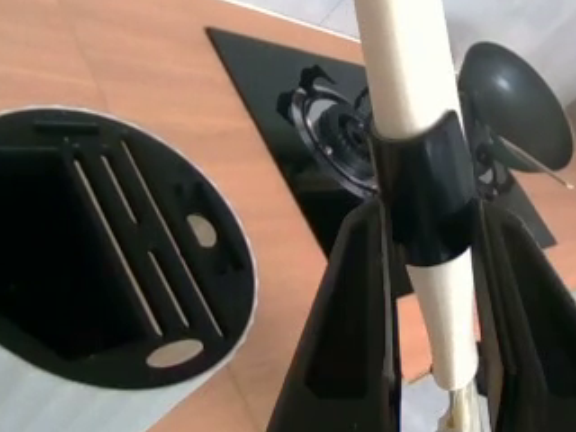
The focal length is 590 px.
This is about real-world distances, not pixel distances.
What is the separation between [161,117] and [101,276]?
0.413 meters

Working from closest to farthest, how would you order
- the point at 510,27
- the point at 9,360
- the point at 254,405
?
1. the point at 9,360
2. the point at 254,405
3. the point at 510,27

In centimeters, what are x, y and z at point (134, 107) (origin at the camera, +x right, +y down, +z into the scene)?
(-15.1, -10.9, 63.2)

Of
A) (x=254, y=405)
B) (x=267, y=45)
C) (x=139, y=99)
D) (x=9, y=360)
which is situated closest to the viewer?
(x=9, y=360)

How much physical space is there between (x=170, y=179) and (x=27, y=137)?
6.6 centimetres

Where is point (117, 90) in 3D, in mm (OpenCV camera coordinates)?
(-167, -125, 635)

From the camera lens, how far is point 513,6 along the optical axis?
107.7cm

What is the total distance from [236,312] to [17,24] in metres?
0.452

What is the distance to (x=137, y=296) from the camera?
0.258 metres

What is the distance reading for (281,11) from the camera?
903mm

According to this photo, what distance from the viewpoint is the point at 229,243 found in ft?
1.015

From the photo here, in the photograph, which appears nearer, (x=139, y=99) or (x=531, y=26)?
(x=139, y=99)

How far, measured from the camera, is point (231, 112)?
2.363 feet

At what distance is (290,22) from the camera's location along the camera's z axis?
0.925 metres

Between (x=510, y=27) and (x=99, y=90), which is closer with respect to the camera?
(x=99, y=90)

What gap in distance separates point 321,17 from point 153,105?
400 millimetres

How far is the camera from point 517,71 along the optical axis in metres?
1.122

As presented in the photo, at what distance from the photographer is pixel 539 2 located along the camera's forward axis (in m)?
1.109

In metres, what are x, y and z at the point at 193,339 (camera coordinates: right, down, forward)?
(-0.039, 0.053, 0.258)

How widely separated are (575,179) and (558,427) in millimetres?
1472

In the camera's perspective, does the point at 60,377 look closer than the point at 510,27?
Yes

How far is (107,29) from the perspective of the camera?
2.191 ft

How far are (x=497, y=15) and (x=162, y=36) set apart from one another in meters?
0.681
